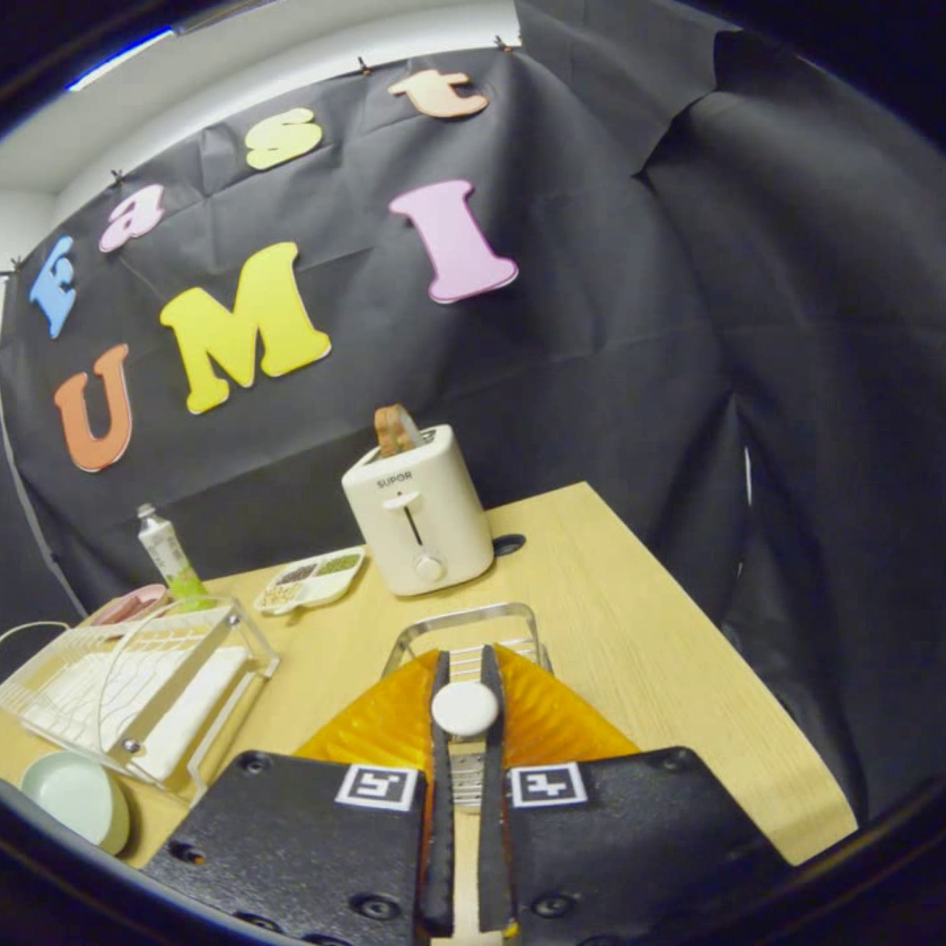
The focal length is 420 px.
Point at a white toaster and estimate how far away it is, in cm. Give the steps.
Location: (417, 517)
Edges: (363, 536), (476, 493)
Size in the image = √((476 - 363)² + (536 - 493)²) = 121 px
Actual size ≈ 12.1 cm
Distance = focal length · actual size / size in the image = 420 · 12.1 / 121 = 42.0 cm
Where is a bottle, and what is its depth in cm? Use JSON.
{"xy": [163, 545], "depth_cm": 51.6}
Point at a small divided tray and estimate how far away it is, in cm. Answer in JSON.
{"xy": [310, 580], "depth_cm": 53.0}
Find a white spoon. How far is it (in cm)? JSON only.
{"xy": [464, 708], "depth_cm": 9.2}
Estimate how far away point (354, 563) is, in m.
0.548
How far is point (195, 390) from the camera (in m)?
0.697
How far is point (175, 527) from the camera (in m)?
0.762
